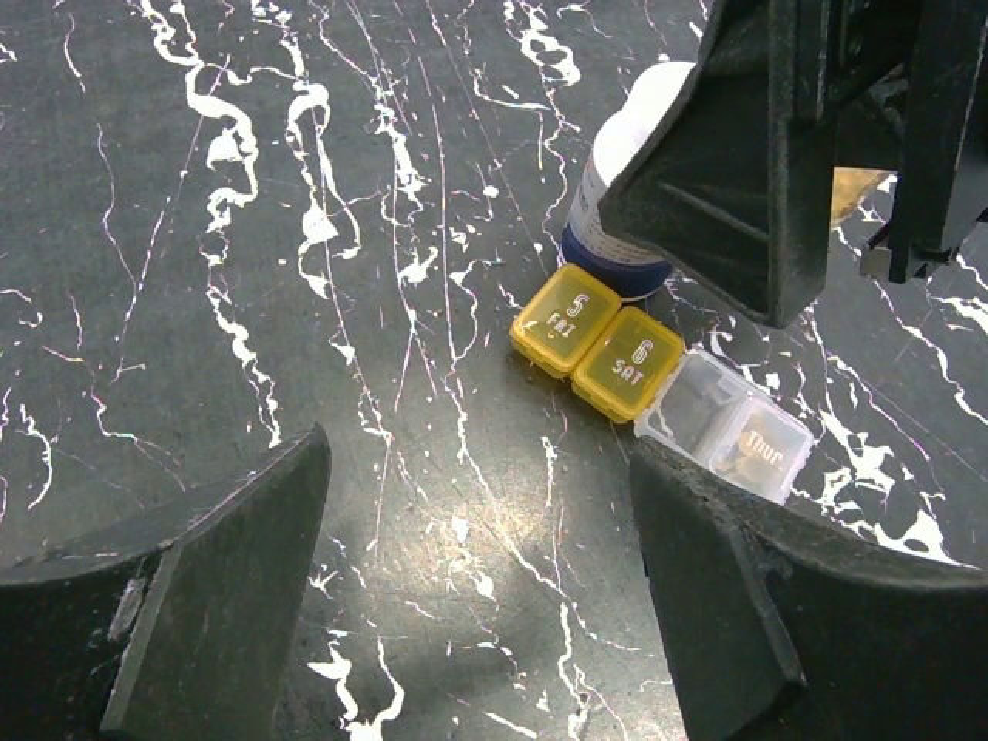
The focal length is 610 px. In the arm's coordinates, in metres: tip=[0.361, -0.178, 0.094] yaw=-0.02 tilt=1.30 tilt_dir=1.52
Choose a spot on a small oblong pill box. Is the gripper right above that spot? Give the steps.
Small oblong pill box: at (567, 315)
Where the gripper would land: (455, 516)
Offset right in the picture ≈ 0.039 m
Offset up in the picture ≈ 0.072 m
Picture right, in the arm's axes = (cos(yaw), sin(yaw)) = (cos(-0.02), sin(-0.02)) = (1.000, -0.020)
Picture up, in the arm's axes = (-sin(yaw), cos(yaw)) = (0.020, 1.000)
Move = offset right × picture right + offset up × picture up = 0.039 × (1.000, -0.020) + 0.072 × (0.020, 1.000) = (0.040, 0.071) m
New position = tip + move = (0.361, -0.178) + (0.040, 0.071) = (0.401, -0.107) m
Length of the move = √(0.040² + 0.071²) = 0.081 m
Lined up (within 0.02 m)? 0.081 ≥ 0.02, so no
